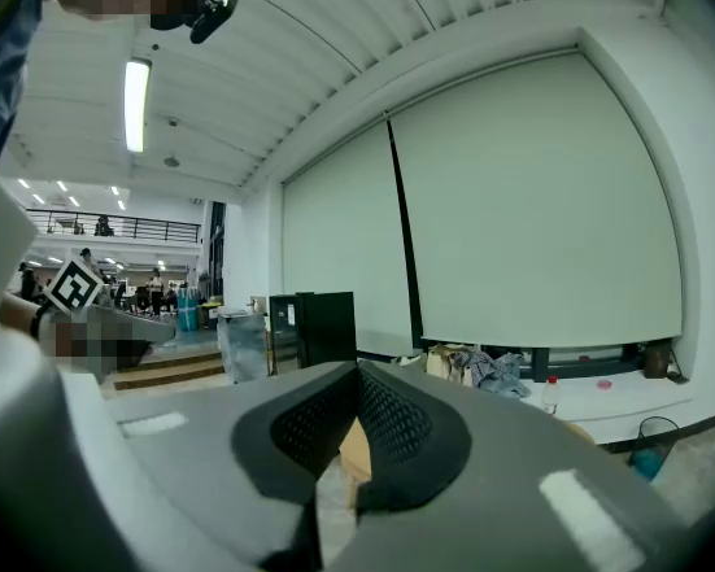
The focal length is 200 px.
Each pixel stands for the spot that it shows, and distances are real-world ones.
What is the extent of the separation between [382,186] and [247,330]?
2.036 m

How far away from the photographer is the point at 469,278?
3.805ft

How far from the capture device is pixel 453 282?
1.231 meters

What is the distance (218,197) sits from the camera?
8.940 feet

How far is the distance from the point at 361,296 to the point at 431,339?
0.667 meters

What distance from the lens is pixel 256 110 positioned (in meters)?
1.411

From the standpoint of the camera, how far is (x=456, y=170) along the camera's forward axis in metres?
1.105

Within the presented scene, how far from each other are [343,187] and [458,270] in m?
1.298

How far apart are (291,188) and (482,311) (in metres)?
2.530

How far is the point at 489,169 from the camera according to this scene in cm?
96.2

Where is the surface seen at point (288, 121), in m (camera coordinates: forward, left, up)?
(1.650, 0.768, 1.789)

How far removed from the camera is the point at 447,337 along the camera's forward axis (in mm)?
1292

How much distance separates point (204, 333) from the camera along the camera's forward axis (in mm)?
3196

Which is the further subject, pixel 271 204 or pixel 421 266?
pixel 271 204

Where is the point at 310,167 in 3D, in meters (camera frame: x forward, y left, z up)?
(2.055, 0.565, 1.400)

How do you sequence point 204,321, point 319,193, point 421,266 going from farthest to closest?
1. point 204,321
2. point 319,193
3. point 421,266

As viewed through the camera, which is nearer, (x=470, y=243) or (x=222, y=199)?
(x=470, y=243)
